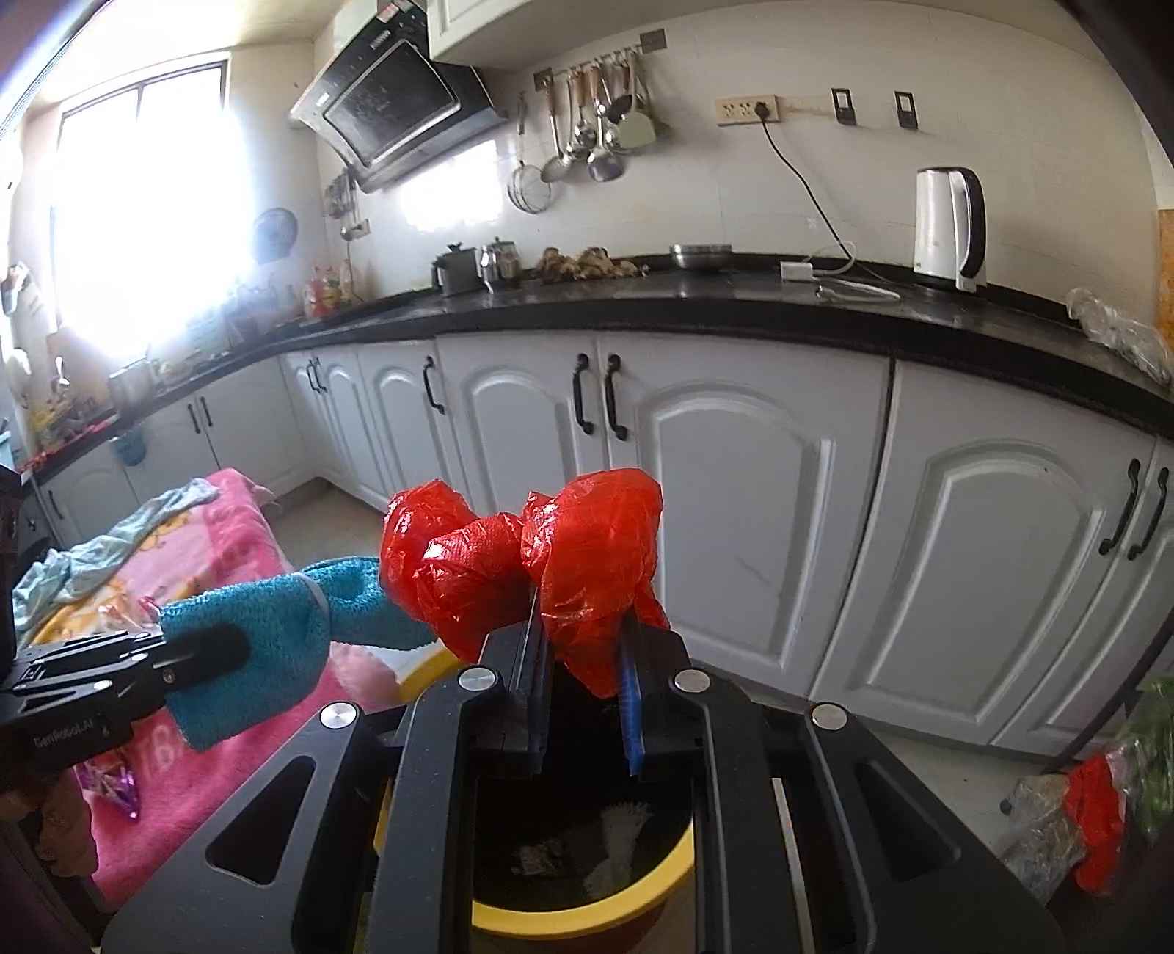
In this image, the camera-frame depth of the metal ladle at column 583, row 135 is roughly 96.3 cm.
